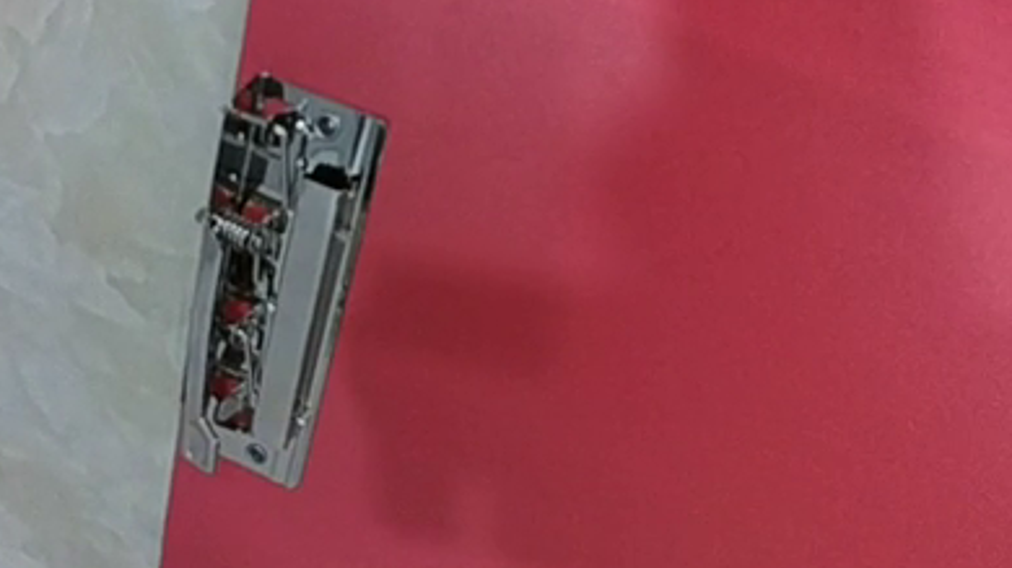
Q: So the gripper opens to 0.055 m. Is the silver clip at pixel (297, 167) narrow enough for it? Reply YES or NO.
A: YES.
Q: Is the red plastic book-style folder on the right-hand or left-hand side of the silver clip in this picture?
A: Right.
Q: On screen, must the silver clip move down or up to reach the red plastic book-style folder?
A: Down.
